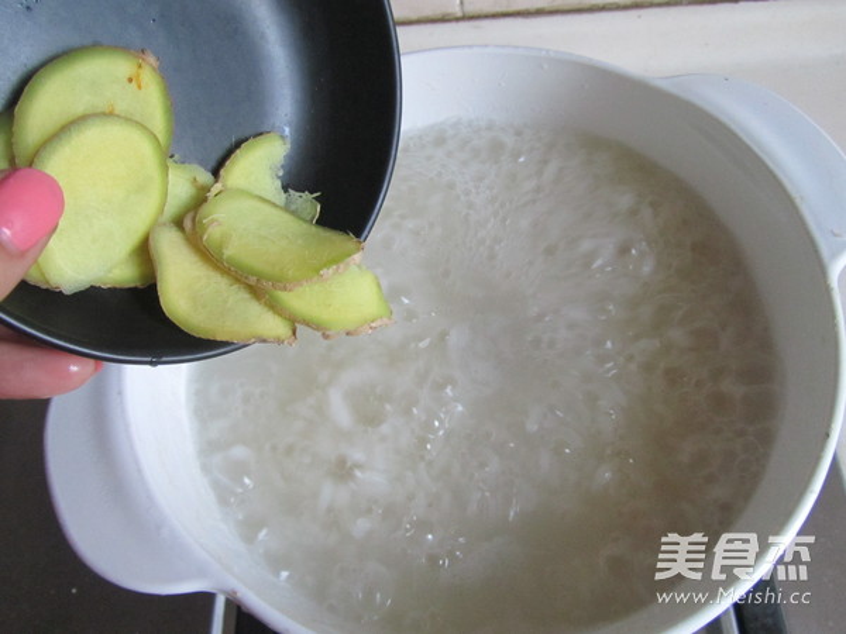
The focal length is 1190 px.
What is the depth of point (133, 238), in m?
0.300
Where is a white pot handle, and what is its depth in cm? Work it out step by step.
Pixel: (113, 496)
Edges: (62, 398), (161, 592)
Span in pixels = sqrt((161 - 62)**2 + (592 - 398)**2) = 218 px
True span ~ 6.0 cm
Depth = focal length * true span / span in pixels = 1190 * 6.0 / 218 = 32.8 cm
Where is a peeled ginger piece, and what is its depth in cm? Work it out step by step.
Pixel: (209, 295)
Edges: (150, 247), (292, 343)
Span in pixels = sqrt((292 - 150)**2 + (343 - 247)**2) = 171 px
True span ~ 4.3 cm
Depth = focal length * true span / span in pixels = 1190 * 4.3 / 171 = 29.9 cm
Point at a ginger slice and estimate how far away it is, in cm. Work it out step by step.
Pixel: (100, 196)
Edges: (72, 292), (123, 117)
Span in pixels = sqrt((123 - 72)**2 + (292 - 117)**2) = 182 px
True span ~ 4.5 cm
Depth = focal length * true span / span in pixels = 1190 * 4.5 / 182 = 29.4 cm
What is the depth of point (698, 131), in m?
0.377
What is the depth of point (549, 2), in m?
0.454
